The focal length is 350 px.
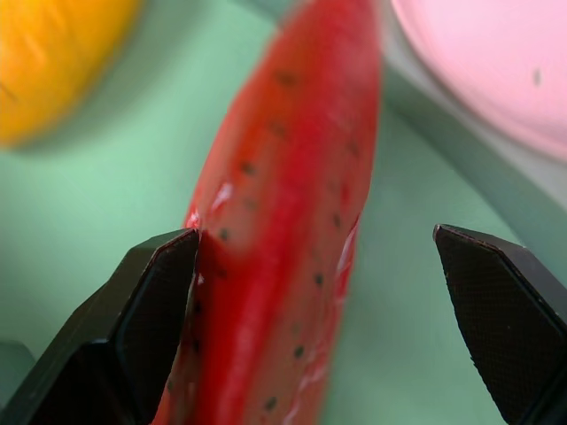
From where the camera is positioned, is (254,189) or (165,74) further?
(165,74)

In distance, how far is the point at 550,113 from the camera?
14.3 cm

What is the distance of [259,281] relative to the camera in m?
0.08

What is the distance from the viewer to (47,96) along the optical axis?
0.423 ft

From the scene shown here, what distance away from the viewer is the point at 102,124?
0.15 m

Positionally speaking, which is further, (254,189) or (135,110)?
(135,110)

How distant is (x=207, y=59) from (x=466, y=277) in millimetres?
137

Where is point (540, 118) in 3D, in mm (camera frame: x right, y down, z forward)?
(108, -39, 143)

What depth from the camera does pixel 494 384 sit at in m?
0.07

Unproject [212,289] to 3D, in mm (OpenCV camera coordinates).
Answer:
(-16, 18, 82)

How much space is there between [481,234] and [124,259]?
0.08 m

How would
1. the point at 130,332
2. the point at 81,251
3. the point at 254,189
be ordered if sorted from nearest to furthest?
the point at 130,332 → the point at 254,189 → the point at 81,251

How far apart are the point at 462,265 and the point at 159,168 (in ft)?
0.40

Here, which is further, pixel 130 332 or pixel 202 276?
pixel 202 276

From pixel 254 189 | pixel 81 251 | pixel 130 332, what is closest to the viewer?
pixel 130 332

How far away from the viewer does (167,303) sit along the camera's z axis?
7.4 centimetres

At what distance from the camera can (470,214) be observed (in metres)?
0.14

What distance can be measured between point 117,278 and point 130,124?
4.24 inches

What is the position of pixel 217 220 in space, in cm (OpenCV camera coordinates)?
(-1.5, 0.2, 8.6)

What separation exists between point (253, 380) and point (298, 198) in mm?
42

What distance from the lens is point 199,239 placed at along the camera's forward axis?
0.09 meters

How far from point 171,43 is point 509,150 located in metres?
0.16

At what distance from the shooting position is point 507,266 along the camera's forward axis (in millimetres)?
70
